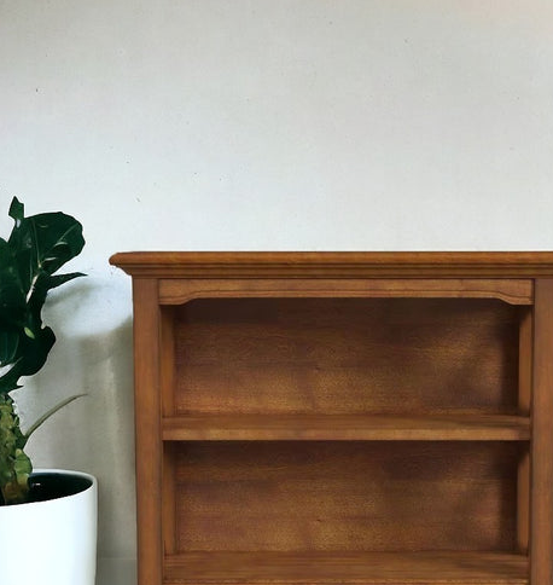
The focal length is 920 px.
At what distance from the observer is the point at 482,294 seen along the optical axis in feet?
6.26

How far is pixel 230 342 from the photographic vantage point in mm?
2226

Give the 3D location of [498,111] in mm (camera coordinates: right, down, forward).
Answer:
(544, -443, 2251)

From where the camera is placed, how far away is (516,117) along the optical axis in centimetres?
225

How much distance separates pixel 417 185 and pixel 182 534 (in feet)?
3.39

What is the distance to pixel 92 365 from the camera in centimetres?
230

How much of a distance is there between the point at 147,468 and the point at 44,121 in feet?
2.99

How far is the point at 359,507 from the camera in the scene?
7.32 ft

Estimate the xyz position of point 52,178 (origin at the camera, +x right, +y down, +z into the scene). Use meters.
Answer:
(-0.55, -0.28, 2.29)

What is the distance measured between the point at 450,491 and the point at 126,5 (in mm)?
1430

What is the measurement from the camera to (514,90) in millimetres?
2249

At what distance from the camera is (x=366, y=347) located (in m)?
2.22

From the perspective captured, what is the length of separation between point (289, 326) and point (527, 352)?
567mm

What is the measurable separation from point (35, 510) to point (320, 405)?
0.70 m

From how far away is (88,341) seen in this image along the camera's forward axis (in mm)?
2295

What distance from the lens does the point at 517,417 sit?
2.09 m

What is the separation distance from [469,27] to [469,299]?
66 centimetres

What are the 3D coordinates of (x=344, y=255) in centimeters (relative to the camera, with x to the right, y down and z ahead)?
(14, -8, 188)
